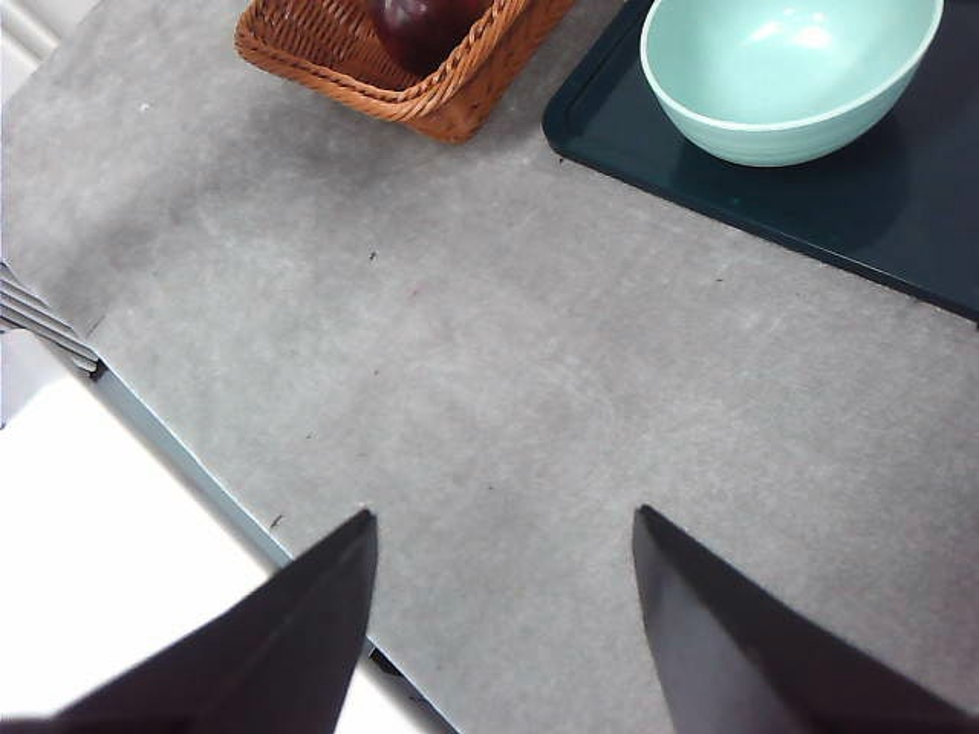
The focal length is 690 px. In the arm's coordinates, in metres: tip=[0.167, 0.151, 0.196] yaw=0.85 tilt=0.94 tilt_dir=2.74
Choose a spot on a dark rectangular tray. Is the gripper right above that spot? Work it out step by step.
Dark rectangular tray: at (884, 207)
Where the gripper would land: (678, 646)
Gap right in the picture ≈ 0.111 m
Gap up in the picture ≈ 0.176 m
Picture right, in the arm's axes = (cos(yaw), sin(yaw)) = (cos(0.85), sin(0.85)) = (0.660, 0.751)
Picture up, in the arm's axes = (-sin(yaw), cos(yaw)) = (-0.751, 0.660)
Move = gap right * picture right + gap up * picture up = 0.111 * (0.660, 0.751) + 0.176 * (-0.751, 0.660) = (-0.059, 0.200) m
New position = tip + move = (0.167, 0.151) + (-0.059, 0.200) = (0.108, 0.351) m
Length of the move = sqrt((-0.059)^2 + 0.200^2) = 0.209 m
Lined up (within 0.02 m)? 0.209 >= 0.02, so no
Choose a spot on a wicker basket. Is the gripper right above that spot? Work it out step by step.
Wicker basket: at (321, 45)
Where the gripper would land: (678, 646)
Gap right in the picture ≈ -0.187 m
Gap up in the picture ≈ 0.381 m
Picture right, in the arm's axes = (cos(yaw), sin(yaw)) = (cos(0.85), sin(0.85)) = (0.660, 0.751)
Picture up, in the arm's axes = (-sin(yaw), cos(yaw)) = (-0.751, 0.660)
Move = gap right * picture right + gap up * picture up = -0.187 * (0.660, 0.751) + 0.381 * (-0.751, 0.660) = (-0.410, 0.111) m
New position = tip + move = (0.167, 0.151) + (-0.410, 0.111) = (-0.243, 0.262) m
Length of the move = sqrt((-0.410)^2 + 0.111^2) = 0.425 m
Lined up (within 0.02 m)? 0.425 >= 0.02, so no
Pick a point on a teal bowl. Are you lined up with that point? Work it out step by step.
Teal bowl: at (770, 83)
Where the gripper would land: (678, 646)
Gap right in the picture ≈ 0.078 m
Gap up in the picture ≈ 0.263 m
Picture right, in the arm's axes = (cos(yaw), sin(yaw)) = (cos(0.85), sin(0.85)) = (0.660, 0.751)
Picture up, in the arm's axes = (-sin(yaw), cos(yaw)) = (-0.751, 0.660)
Move = gap right * picture right + gap up * picture up = 0.078 * (0.660, 0.751) + 0.263 * (-0.751, 0.660) = (-0.146, 0.232) m
New position = tip + move = (0.167, 0.151) + (-0.146, 0.232) = (0.021, 0.383) m
Length of the move = sqrt((-0.146)^2 + 0.232^2) = 0.274 m
Lined up (within 0.02 m)? 0.274 >= 0.02, so no
